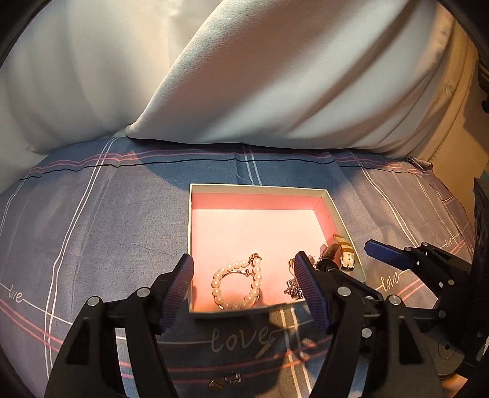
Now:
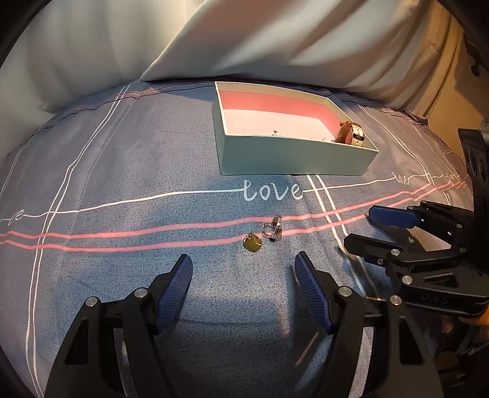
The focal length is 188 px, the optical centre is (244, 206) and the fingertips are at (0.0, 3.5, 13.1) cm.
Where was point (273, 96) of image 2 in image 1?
[260, 196]
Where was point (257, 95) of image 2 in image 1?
[241, 196]
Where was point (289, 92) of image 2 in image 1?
[280, 190]
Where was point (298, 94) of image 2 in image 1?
[291, 191]
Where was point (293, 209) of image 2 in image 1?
[257, 355]
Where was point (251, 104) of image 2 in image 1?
[234, 204]
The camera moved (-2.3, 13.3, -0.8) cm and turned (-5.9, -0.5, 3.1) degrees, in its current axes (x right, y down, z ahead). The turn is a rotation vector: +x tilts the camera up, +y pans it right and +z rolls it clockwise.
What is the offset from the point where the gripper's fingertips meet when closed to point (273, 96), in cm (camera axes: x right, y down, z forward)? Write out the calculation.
Match in image 1: (260, 196)
Lens distortion: too large to triangulate
Depth by eye ≈ 26.0 cm
Right of the camera ≈ 4.7 cm
Down from the camera ≈ -17.3 cm
From the fingertips = (right, down, depth) - fingertips = (4.7, -17.3, 26.0) - (0.0, 3.5, 13.1) = (4.7, -20.8, 12.9) cm
If I closed now, would that point be between the fingertips? no
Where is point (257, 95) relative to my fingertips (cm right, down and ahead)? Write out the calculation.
Match in image 1: (241, 196)
Lens distortion: too large to triangulate
Depth by eye ≈ 25.5 cm
Right of the camera ≈ 2.1 cm
Down from the camera ≈ -17.1 cm
From the fingertips = (right, down, depth) - fingertips = (2.1, -17.1, 25.5) - (0.0, 3.5, 13.1) = (2.1, -20.6, 12.4) cm
If I closed now, would that point be between the fingertips? no
